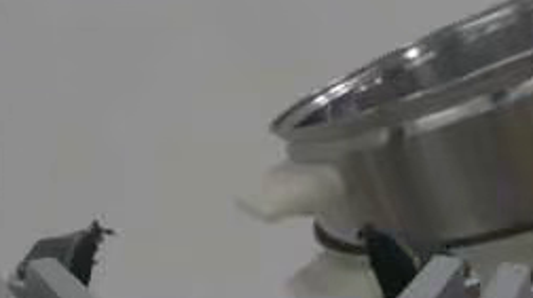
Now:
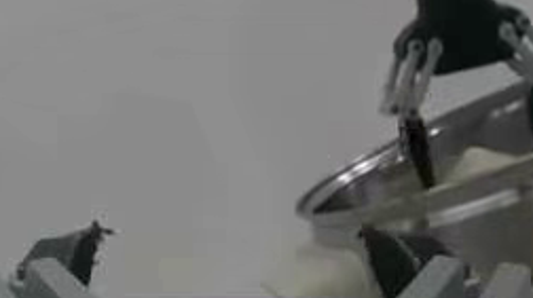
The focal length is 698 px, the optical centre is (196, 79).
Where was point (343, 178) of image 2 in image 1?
[320, 100]
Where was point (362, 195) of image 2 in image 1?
[338, 111]
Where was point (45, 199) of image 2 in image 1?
[19, 129]
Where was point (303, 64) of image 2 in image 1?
out of view
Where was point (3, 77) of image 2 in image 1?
out of view
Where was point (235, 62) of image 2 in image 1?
out of view
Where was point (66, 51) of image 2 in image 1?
out of view
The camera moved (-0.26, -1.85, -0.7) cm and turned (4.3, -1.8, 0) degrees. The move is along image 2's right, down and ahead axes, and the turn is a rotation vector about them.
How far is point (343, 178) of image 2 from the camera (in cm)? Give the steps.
Same point in image 1: (320, 100)
Lens distortion: small
With the camera's turn undone = (320, 100) rotated by (-4.3, 1.8, 0) degrees = (343, 153)
Disparity in y = 153 - 178 = -25 px
Pixels from centre = 153 - 79 = 74 px
Depth = (focal length × move down - pixels from centre × move ahead) / disparity = (698 × (-1.85) - 74 × (-0.7)) / (-25) = (-1291.3 - (-51.8)) / (-25) = -1239.5 / (-25) = 49.6 cm
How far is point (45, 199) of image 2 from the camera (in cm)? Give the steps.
Same point in image 1: (19, 129)
Lens distortion: small
With the camera's turn undone = (19, 129) rotated by (-4.3, 1.8, 0) degrees = (41, 181)
Disparity in y = 181 - 199 = -18 px
Pixels from centre = 181 - 79 = 102 px
Depth = (focal length × move down - pixels from centre × move ahead) / disparity = (698 × (-1.85) - 102 × (-0.7)) / (-18) = (-1291.3 - (-71.4)) / (-18) = -1219.9 / (-18) = 67.8 cm
